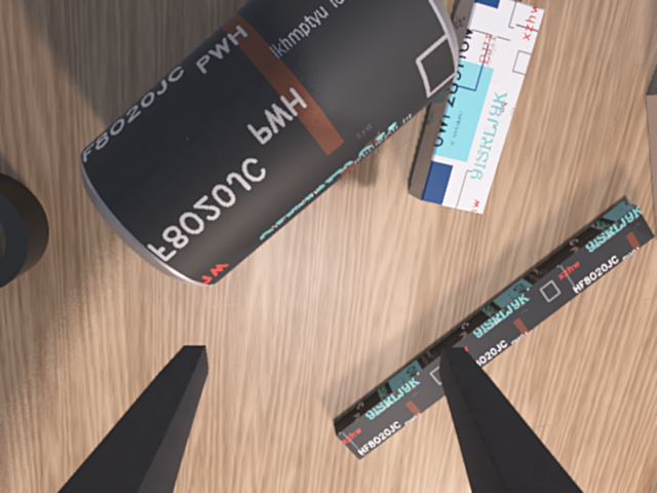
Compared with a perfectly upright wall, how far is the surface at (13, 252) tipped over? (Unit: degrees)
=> 90 degrees
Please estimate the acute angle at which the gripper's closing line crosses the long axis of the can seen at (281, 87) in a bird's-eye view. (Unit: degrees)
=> 40 degrees
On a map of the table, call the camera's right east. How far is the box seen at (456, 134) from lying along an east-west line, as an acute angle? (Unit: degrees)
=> 77 degrees
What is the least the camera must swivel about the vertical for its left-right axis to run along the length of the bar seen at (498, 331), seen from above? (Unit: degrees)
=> 38 degrees
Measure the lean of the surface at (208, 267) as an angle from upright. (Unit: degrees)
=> 44 degrees
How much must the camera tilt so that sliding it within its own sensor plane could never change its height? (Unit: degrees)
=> 17 degrees
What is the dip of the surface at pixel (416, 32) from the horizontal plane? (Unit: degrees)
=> 16 degrees
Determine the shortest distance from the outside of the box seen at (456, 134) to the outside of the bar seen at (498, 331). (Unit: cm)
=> 5.1 centimeters
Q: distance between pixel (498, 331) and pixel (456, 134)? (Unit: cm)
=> 10.1 centimeters
